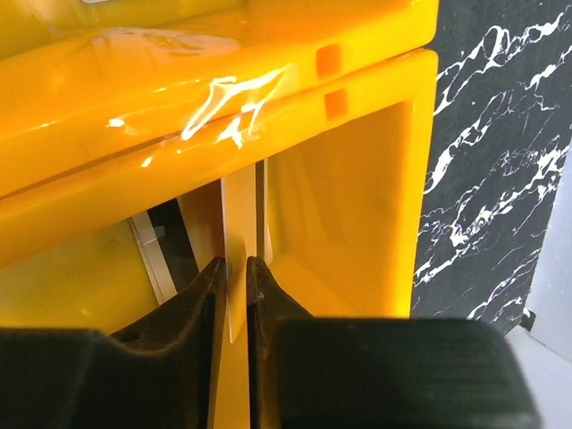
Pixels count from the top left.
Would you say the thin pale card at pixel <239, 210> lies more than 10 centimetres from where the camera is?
yep
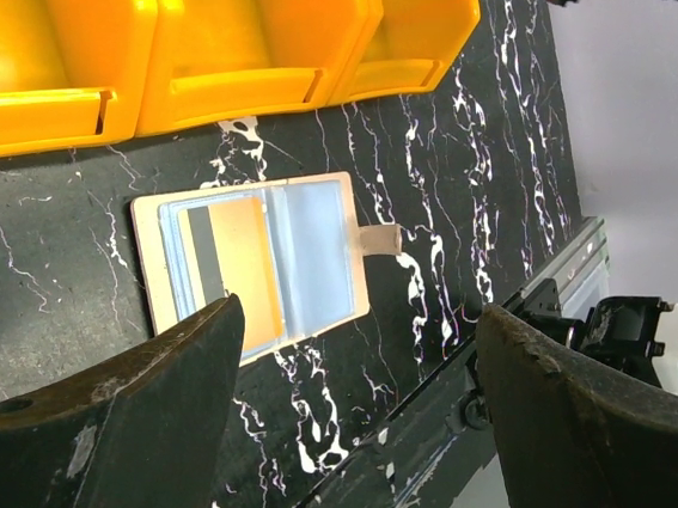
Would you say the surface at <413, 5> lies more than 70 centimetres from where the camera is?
nope
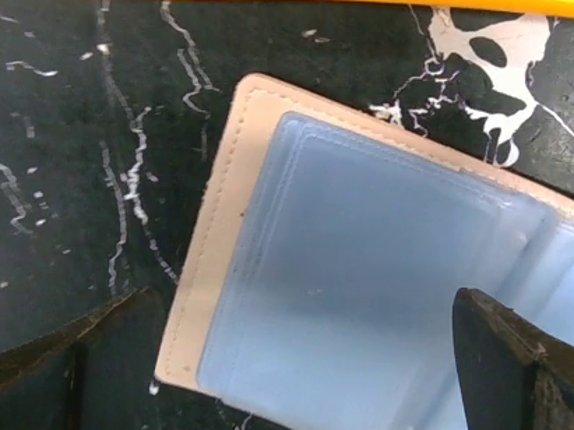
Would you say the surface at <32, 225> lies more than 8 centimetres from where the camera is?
yep
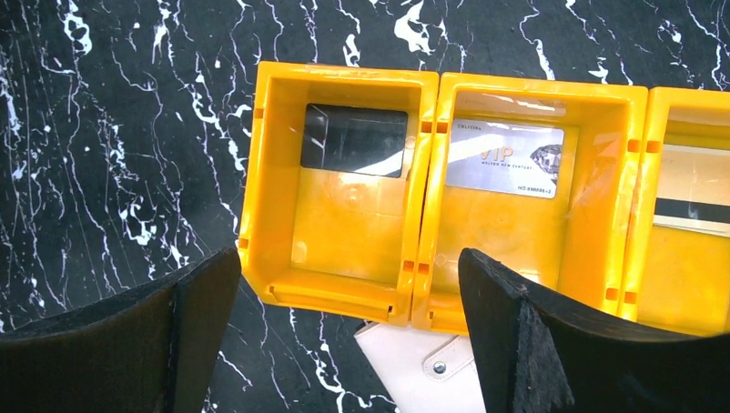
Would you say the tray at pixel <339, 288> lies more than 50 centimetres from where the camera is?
nope
